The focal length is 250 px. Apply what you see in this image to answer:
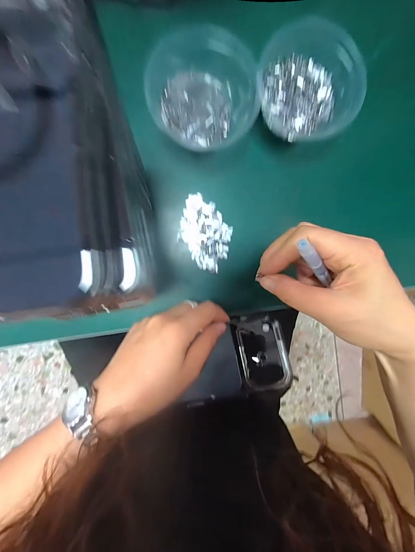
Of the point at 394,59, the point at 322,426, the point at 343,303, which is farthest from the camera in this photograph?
the point at 322,426

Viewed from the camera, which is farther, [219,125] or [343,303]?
[219,125]

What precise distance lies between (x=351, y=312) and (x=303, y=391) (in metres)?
1.14

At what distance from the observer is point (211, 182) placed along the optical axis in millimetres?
306

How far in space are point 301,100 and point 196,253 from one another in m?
0.21

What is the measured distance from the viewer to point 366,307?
0.542 ft

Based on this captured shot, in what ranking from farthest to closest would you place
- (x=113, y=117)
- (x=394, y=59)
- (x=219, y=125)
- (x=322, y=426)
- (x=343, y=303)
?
(x=322, y=426)
(x=394, y=59)
(x=219, y=125)
(x=113, y=117)
(x=343, y=303)

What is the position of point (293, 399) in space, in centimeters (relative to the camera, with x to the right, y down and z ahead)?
(39.8, 57.2, 113.4)

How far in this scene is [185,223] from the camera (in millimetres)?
290

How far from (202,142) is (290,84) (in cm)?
11.8

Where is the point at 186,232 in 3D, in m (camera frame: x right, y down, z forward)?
(-0.025, -0.052, 0.292)

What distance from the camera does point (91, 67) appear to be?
176 millimetres

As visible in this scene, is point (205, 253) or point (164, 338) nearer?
point (164, 338)

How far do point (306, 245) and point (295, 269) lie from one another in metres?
0.07

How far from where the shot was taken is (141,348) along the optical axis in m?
0.21

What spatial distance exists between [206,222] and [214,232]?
0.61 inches

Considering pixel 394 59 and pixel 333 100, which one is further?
pixel 394 59

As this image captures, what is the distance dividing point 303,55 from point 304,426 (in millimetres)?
1323

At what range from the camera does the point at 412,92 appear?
36.8 cm

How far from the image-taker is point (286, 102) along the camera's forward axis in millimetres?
277

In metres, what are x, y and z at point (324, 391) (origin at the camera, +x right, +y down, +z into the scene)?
(0.544, 0.540, 1.146)

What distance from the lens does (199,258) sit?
0.29 m

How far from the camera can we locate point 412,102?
0.37 metres
